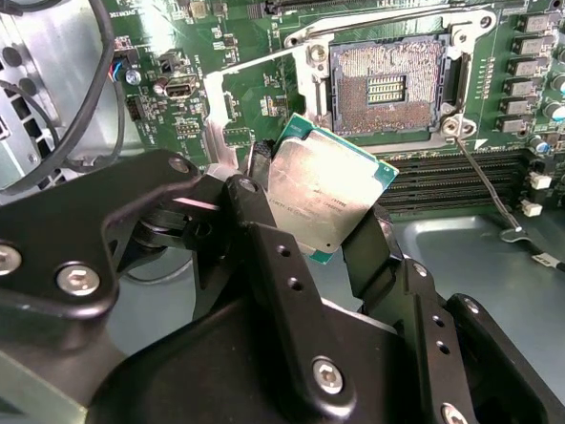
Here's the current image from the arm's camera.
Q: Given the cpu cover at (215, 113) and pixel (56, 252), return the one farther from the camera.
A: cpu cover at (215, 113)
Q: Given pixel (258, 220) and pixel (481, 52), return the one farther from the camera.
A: pixel (481, 52)
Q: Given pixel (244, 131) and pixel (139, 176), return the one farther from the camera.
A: pixel (244, 131)
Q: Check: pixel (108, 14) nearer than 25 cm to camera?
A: yes
